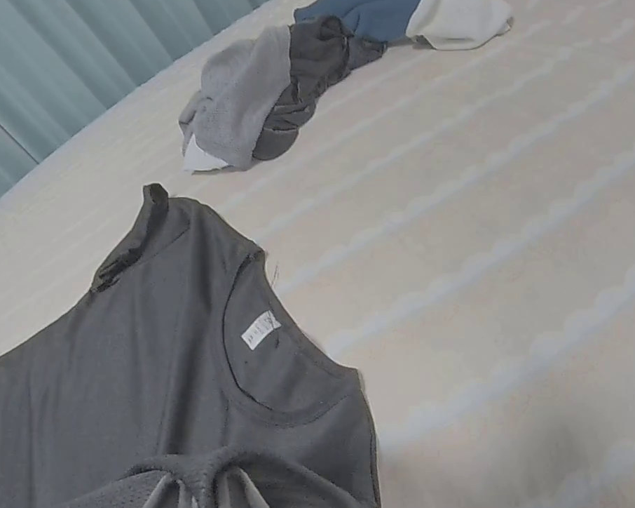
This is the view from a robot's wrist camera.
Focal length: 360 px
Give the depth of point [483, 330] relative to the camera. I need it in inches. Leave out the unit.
9.4
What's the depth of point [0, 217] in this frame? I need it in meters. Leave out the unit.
0.980
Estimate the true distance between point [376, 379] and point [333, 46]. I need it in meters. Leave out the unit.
0.465
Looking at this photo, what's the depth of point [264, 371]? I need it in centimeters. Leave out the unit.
26.5
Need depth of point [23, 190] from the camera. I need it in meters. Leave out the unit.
1.052
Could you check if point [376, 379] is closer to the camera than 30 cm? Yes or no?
Yes
